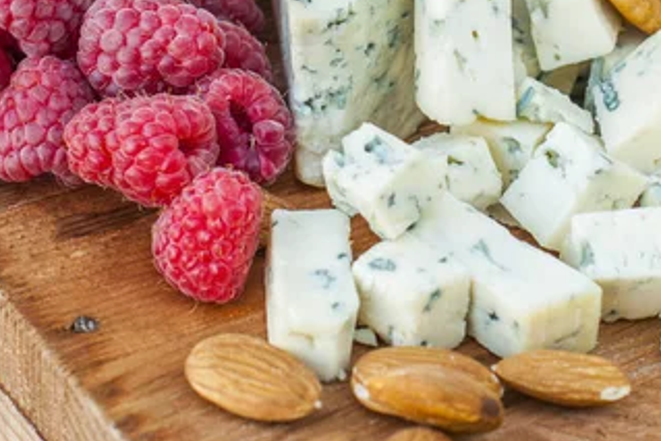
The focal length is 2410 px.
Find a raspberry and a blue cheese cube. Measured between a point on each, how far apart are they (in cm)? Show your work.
Raspberry: at (144, 145), depth ~ 41.4 cm
Blue cheese cube: at (465, 23), depth ~ 43.5 cm
Offset in the image plane ~ 5.9 cm
Depth offset = 43.5 - 41.4 = 2.1 cm
Total distance = sqrt(offset in the image plane**2 + depth offset**2) = sqrt(5.9**2 + 2.1**2) = 6.3 cm
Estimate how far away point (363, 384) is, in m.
0.39
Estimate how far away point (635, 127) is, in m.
0.44
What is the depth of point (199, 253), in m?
0.41
